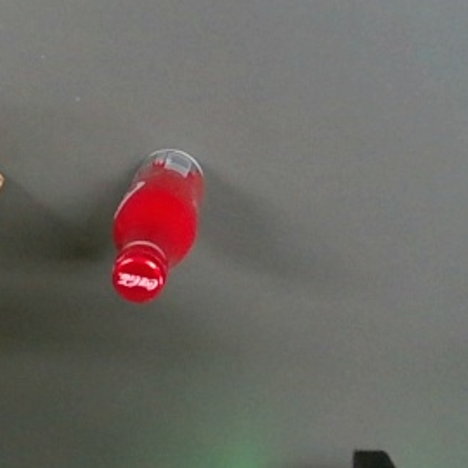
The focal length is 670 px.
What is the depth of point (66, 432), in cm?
60.5
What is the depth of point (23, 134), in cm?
51.0
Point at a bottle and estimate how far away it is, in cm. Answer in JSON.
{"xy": [156, 215], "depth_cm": 39.4}
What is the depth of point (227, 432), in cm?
59.8
